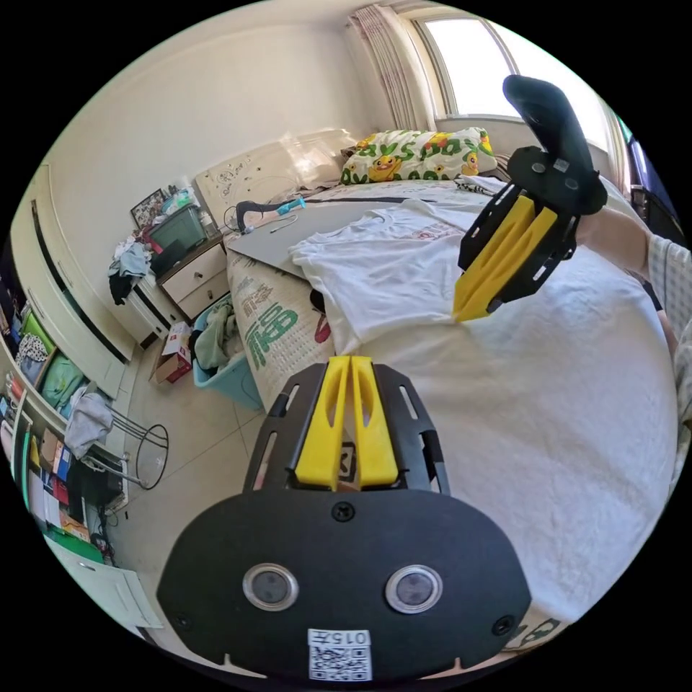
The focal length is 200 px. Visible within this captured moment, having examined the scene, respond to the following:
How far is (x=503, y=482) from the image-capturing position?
0.323 ft

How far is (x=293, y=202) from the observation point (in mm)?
1065

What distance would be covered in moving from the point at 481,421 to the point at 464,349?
7.1cm

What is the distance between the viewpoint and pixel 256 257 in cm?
54.3

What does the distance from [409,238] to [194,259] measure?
1.539 m

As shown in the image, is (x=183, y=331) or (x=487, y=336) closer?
(x=487, y=336)

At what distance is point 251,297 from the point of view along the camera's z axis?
41.3 cm

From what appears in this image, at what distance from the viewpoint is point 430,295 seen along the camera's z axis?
233mm

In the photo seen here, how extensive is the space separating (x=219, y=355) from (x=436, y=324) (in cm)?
71.9

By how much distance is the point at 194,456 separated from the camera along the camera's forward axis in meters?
0.727

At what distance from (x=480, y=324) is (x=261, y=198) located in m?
2.173

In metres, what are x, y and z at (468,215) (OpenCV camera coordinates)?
(0.326, -0.371, 0.416)

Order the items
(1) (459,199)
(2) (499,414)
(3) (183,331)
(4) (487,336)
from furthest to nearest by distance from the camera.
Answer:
(3) (183,331) > (1) (459,199) > (4) (487,336) > (2) (499,414)

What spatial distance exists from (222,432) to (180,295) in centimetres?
115.6

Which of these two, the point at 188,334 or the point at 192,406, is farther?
the point at 188,334

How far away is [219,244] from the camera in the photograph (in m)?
1.187

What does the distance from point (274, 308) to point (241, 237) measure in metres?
0.973

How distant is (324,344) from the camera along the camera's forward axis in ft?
0.784

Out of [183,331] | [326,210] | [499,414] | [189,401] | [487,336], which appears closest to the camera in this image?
[499,414]

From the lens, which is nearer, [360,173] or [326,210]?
[326,210]

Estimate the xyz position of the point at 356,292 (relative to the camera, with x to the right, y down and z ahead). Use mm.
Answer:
(12, -83, 273)

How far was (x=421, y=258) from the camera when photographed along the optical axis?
0.976ft

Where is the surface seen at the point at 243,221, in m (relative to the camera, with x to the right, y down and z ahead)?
(-0.712, -0.886, 1.100)
